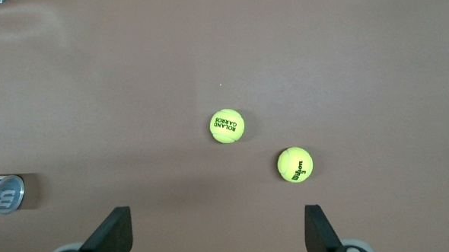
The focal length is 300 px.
### How much approach distance remains between the fingertips and the tennis ball at column 226, row 126?
A) 0.398 m B) 0.780 m
A

